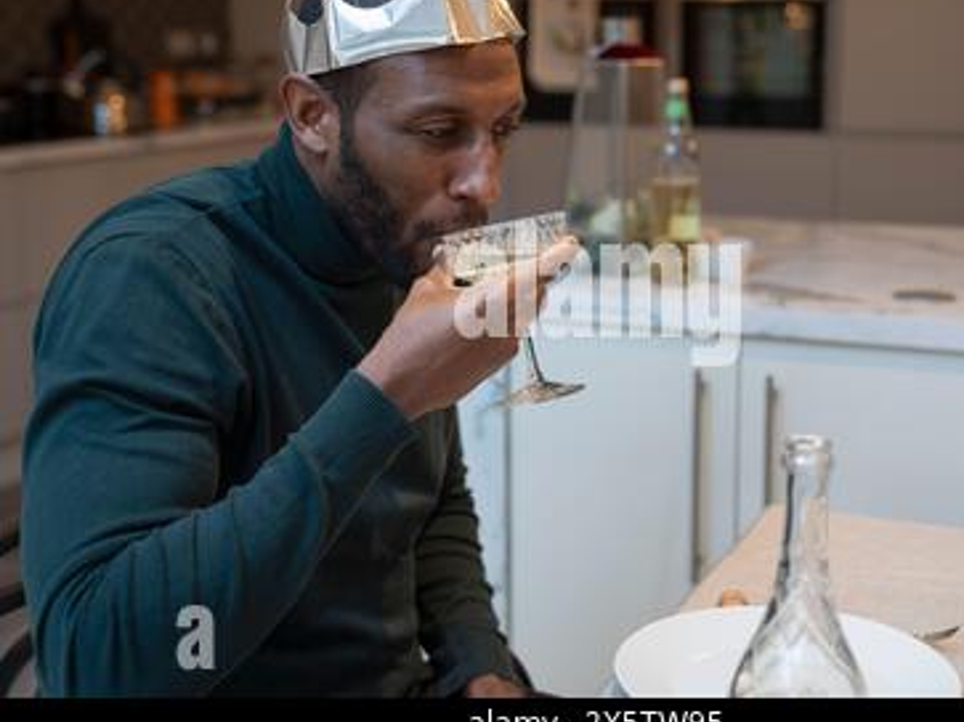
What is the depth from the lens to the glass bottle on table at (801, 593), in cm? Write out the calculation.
Edge pixels: (798, 435), (798, 697)
True span parallel to the image plane ≈ 12.7 cm
Span in pixels = 697 - 435 = 262 px
Focal length ≈ 1420 px
Depth = focal length · true span / span in pixels = 1420 · 12.7 / 262 = 68.8 cm
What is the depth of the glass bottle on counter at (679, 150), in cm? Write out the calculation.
Edge pixels: (676, 76), (676, 243)
True span parallel to the image plane ≈ 22.3 cm
Span in pixels = 243 - 76 = 167 px
Depth = focal length · true span / span in pixels = 1420 · 22.3 / 167 = 189.6 cm
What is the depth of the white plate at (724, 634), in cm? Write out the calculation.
Edge pixels: (612, 660), (949, 660)
True span parallel to the image plane ≈ 19.3 cm
Span in pixels = 949 - 612 = 337 px
Depth = focal length · true span / span in pixels = 1420 · 19.3 / 337 = 81.3 cm
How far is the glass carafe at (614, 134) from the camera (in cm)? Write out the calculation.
Edge pixels: (628, 19), (602, 244)
True span parallel to the image plane ≈ 30.5 cm
Span in pixels = √((628 - 602)² + (244 - 19)²) = 226 px
Depth = focal length · true span / span in pixels = 1420 · 30.5 / 226 = 191.6 cm
